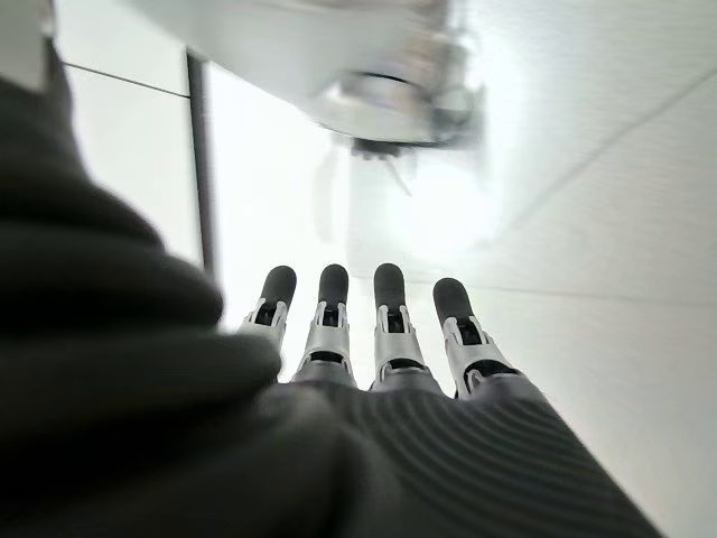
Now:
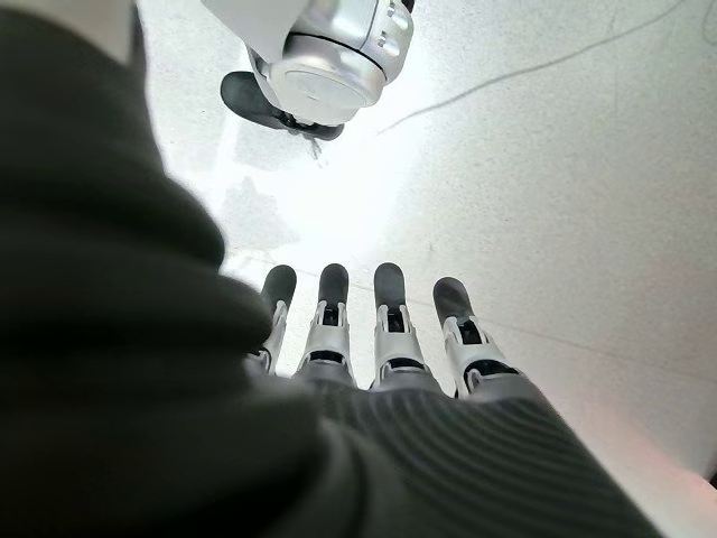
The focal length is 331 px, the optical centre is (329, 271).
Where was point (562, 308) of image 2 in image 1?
out of view
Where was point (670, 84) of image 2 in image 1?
out of view
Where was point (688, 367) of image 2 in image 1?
out of view
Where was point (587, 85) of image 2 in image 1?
out of view
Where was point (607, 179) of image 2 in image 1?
out of view
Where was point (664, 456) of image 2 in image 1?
out of view
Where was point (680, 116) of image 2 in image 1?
out of view
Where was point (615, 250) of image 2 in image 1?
out of view
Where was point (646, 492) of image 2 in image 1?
out of view
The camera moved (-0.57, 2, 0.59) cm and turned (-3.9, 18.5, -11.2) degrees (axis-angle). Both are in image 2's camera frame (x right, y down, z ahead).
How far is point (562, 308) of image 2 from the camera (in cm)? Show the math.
Same point in image 1: out of view, so can't triangulate
Depth ≈ 54.3 cm
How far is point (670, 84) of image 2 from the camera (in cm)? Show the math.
Same point in image 1: out of view, so can't triangulate
Depth ≈ 43.5 cm
